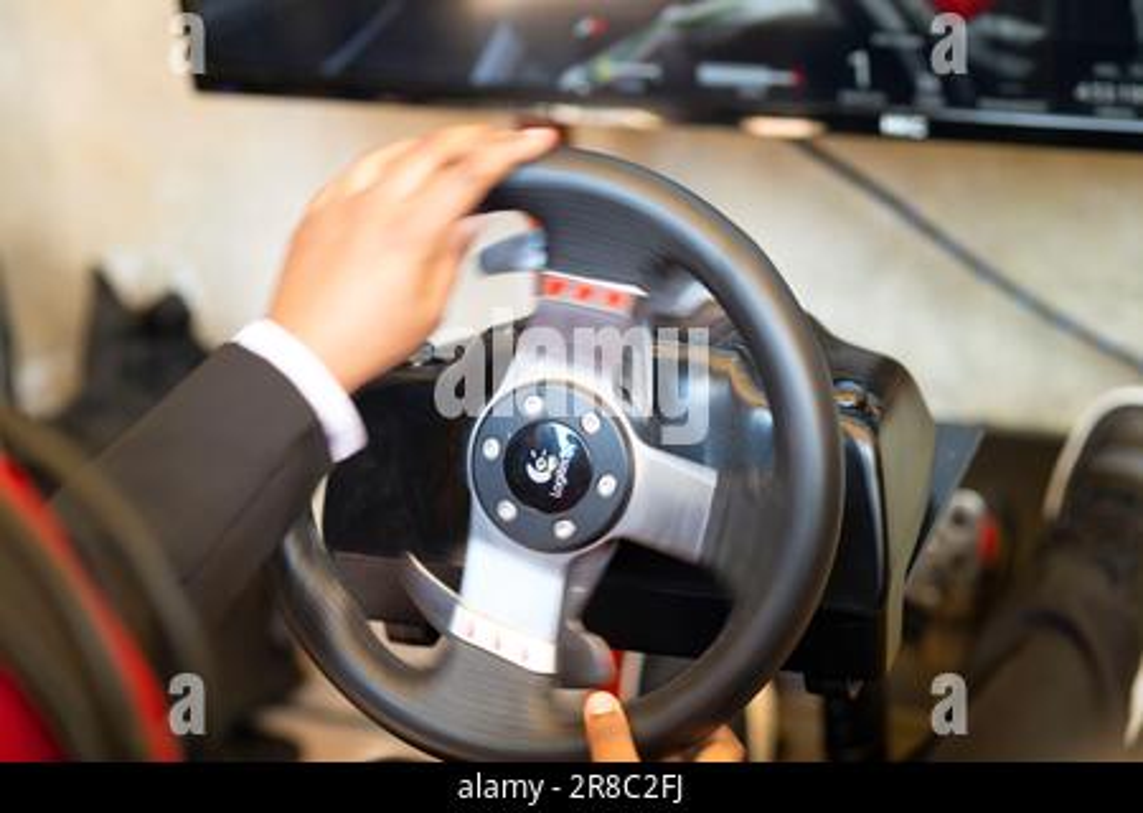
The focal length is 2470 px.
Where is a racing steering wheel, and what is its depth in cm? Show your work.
Pixel: (603, 496)
Edge pixels: (461, 755), (740, 232)
Apparent span = √((740 - 461)² + (755 - 232)²) = 593 px
Real span ≈ 26.8 cm
Depth = focal length · real span / apparent span = 2470 · 26.8 / 593 = 111.6 cm
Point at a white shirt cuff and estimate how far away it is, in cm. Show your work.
Pixel: (311, 384)
Edge pixels: (257, 323), (361, 448)
Apparent span = √((361 - 257)² + (448 - 323)²) = 163 px
Real span ≈ 7.2 cm
Depth = focal length · real span / apparent span = 2470 · 7.2 / 163 = 109.1 cm
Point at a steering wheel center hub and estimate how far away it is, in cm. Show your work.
Pixel: (552, 466)
Edge pixels: (519, 387), (582, 547)
Apparent span = √((582 - 519)² + (547 - 387)²) = 172 px
Real span ≈ 7.8 cm
Depth = focal length · real span / apparent span = 2470 · 7.8 / 172 = 112.0 cm
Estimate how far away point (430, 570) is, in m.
1.189
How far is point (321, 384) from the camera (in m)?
1.094
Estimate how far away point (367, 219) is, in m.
1.108
